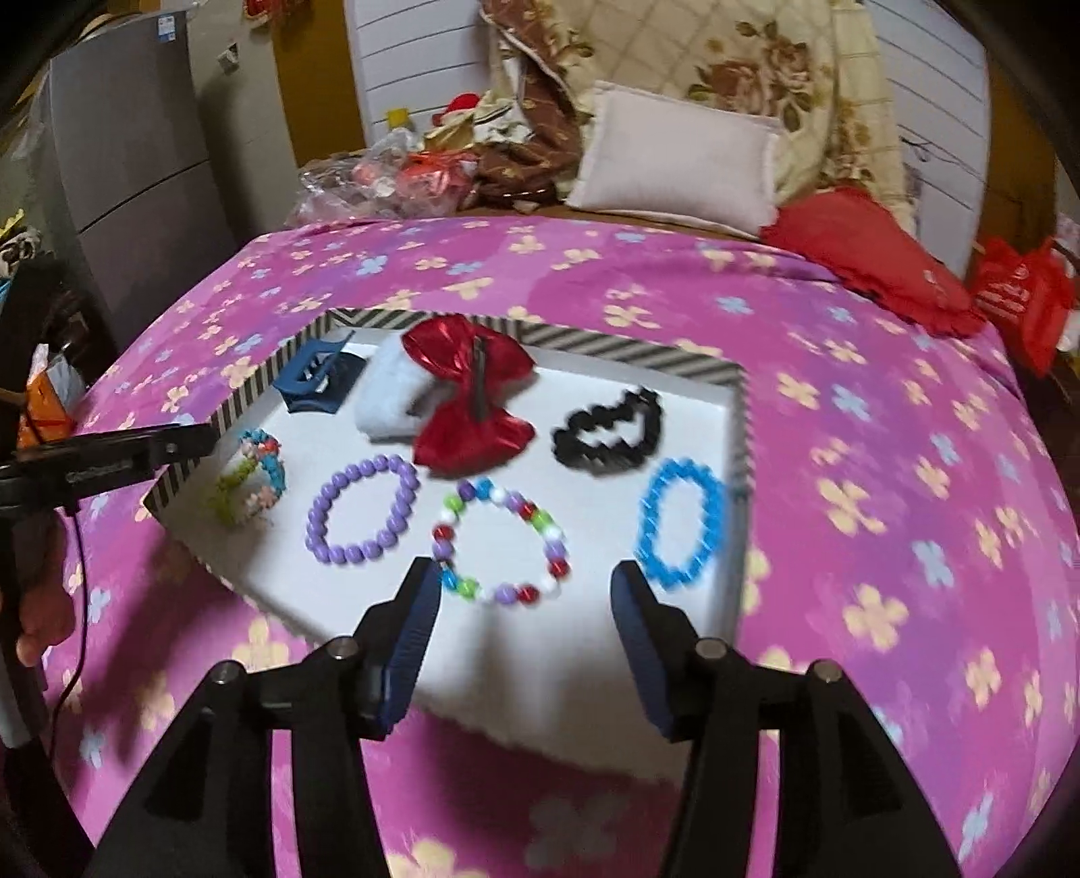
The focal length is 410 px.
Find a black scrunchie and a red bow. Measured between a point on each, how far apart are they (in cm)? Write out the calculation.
Black scrunchie: at (620, 455), depth ≈ 21.3 cm
Red bow: at (470, 434), depth ≈ 21.8 cm
Gap in the image plane ≈ 8.0 cm
Depth gap = 21.8 - 21.3 = 0.5 cm
Straight-line distance = sqrt(gap in the image plane^2 + depth gap^2) = sqrt(8.0^2 + 0.5^2) = 8.0 cm
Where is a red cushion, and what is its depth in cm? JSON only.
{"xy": [834, 221], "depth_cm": 43.2}
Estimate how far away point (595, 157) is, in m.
0.67
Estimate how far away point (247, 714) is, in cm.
5.6
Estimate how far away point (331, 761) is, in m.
0.05
